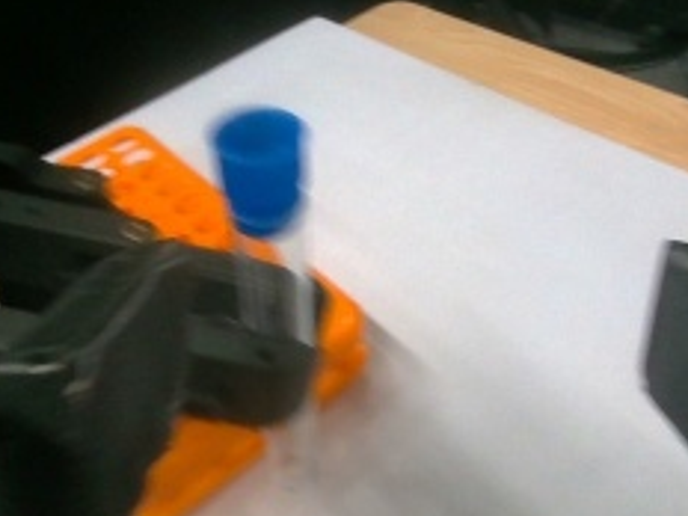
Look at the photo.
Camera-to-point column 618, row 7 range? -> Close to 144.4 centimetres.
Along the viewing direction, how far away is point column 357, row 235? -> It's about 38.8 centimetres away.
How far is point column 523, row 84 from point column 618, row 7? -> Roughly 114.5 centimetres in a straight line.
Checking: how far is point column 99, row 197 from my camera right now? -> It's 16.7 centimetres away.
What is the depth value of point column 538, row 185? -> 39.2 centimetres from the camera.
